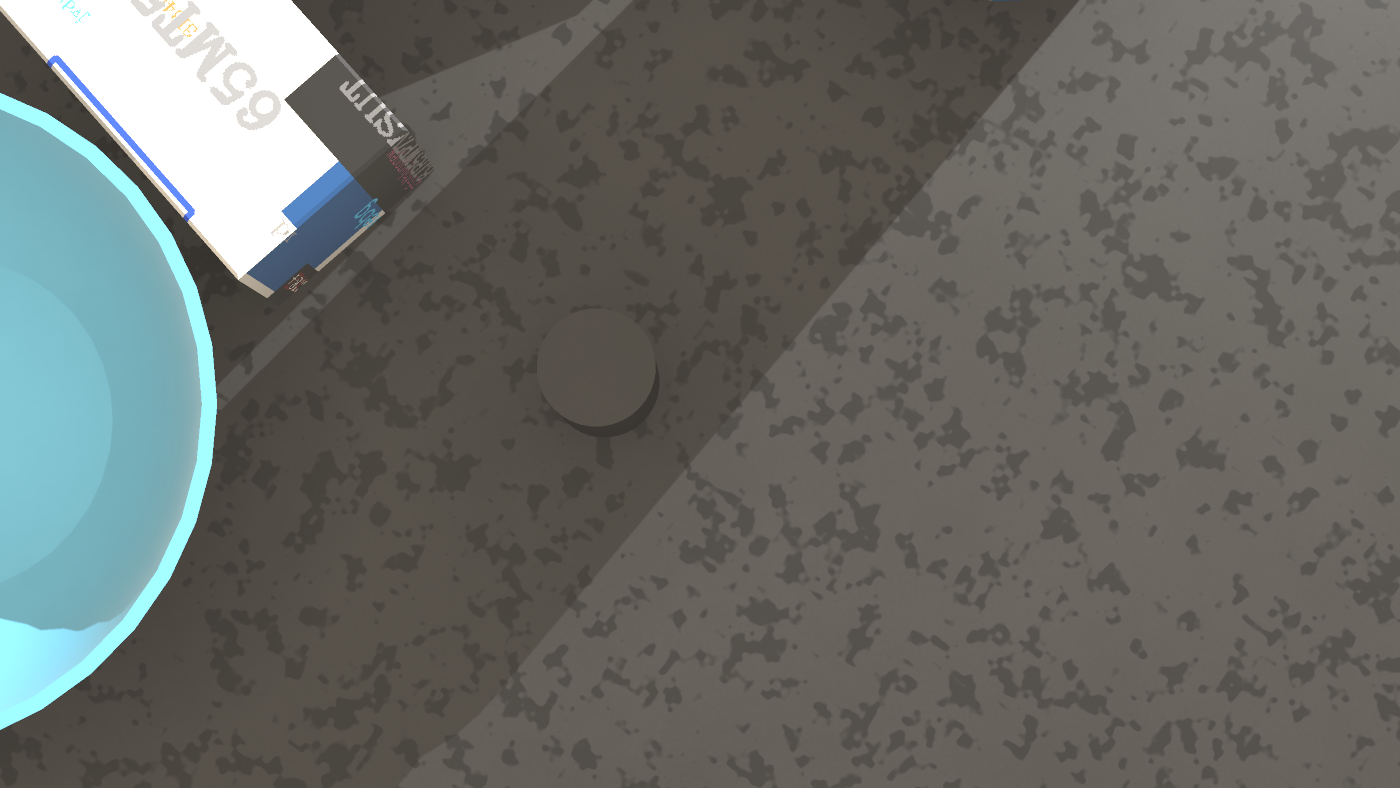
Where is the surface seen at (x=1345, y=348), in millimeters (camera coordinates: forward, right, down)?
(419, 141, -10)

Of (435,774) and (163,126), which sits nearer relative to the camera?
(163,126)

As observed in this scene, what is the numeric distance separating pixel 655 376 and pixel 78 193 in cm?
12.5

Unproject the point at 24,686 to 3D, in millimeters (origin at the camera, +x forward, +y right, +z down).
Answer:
(381, -134, 58)

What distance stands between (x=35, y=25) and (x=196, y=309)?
0.067 meters

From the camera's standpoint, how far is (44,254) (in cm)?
41.2

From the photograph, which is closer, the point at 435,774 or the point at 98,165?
the point at 98,165

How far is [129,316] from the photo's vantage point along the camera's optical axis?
16.00 inches

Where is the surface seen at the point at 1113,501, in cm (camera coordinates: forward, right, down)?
(41.6, 9.0, 2.3)

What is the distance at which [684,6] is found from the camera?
0.426 metres

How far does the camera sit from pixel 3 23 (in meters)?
0.426

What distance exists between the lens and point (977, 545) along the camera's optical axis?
0.415m

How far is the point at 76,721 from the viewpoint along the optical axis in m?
0.412

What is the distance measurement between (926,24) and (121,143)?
6.86 inches

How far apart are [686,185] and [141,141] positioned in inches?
4.55

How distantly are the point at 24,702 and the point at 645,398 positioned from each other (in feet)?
0.441

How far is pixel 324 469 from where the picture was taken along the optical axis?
417 millimetres

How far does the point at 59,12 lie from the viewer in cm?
38.7

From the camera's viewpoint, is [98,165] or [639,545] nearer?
[98,165]

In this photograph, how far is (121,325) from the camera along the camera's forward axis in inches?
16.11

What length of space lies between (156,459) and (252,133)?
72 millimetres
